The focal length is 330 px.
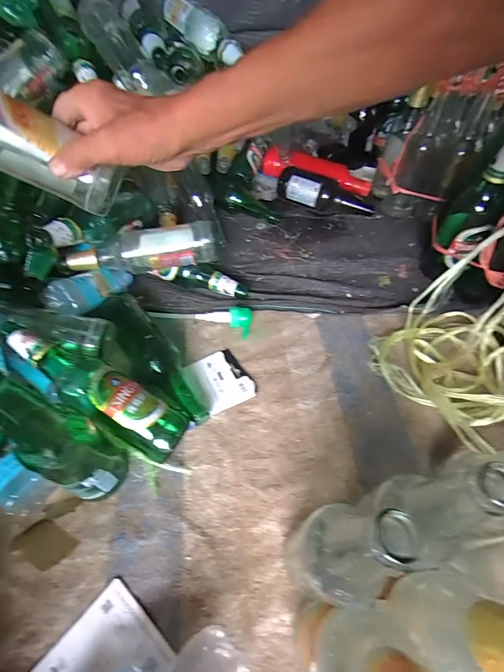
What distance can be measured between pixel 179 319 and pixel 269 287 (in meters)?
0.18

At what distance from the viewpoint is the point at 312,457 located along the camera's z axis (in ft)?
1.48

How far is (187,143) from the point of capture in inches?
12.50

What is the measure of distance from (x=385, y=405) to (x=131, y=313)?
436mm

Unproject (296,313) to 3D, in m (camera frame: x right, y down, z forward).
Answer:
(0.082, -0.042, 0.613)

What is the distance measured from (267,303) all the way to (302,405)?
216mm

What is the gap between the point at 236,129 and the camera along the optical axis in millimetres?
316

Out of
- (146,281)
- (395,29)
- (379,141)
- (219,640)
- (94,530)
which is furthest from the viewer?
(379,141)

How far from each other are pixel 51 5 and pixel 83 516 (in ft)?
3.05

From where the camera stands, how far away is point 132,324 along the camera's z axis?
1.849 ft

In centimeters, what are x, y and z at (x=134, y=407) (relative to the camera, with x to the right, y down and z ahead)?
(-14.6, 8.8, 41.0)

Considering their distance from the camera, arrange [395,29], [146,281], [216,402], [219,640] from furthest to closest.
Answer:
[146,281] → [216,402] → [219,640] → [395,29]

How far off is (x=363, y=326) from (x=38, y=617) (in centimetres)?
58.6

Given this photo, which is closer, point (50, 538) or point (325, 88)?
point (325, 88)

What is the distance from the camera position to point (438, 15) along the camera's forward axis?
232 mm

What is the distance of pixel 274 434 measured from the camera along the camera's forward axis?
47.5cm

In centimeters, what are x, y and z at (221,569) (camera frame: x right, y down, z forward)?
(-3.5, 26.7, 37.8)

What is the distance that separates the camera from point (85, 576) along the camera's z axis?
0.38m

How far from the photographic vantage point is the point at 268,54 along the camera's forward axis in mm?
265

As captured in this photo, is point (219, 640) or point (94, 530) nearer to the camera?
point (219, 640)

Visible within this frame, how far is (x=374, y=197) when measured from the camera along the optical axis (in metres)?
0.80

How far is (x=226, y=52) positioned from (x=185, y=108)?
1.767 feet
